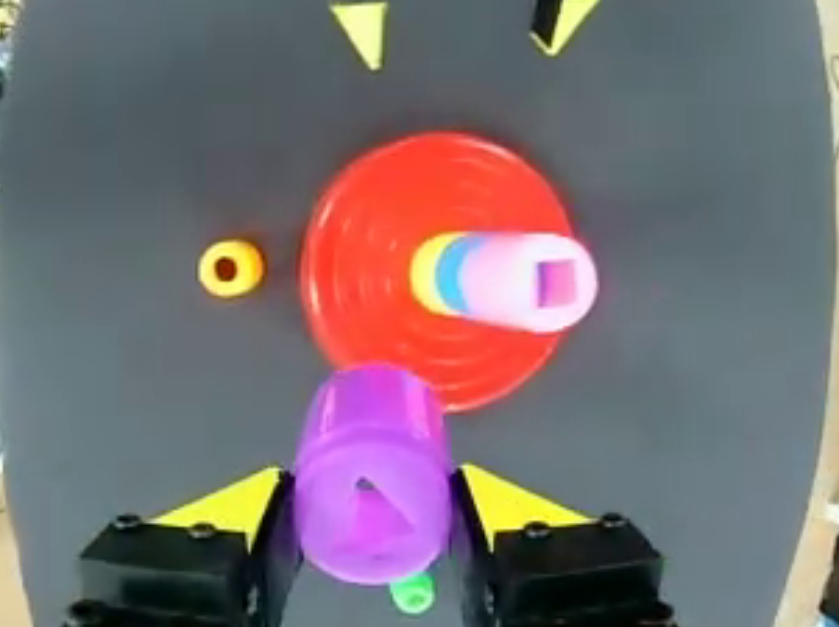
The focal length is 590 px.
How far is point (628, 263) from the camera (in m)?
0.383
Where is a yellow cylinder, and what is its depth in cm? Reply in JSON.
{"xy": [235, 266], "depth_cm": 31.2}
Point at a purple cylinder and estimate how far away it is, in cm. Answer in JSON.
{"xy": [377, 463], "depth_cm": 10.1}
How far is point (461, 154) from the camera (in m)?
0.348
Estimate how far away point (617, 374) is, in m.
0.383
